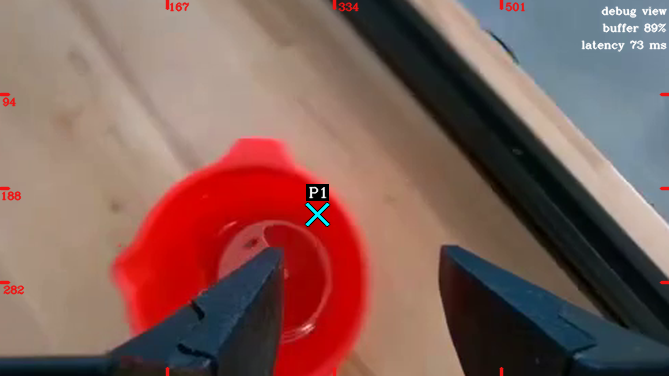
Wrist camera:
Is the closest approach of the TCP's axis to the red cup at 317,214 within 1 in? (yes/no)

yes

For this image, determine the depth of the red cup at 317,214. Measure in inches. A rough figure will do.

6 in

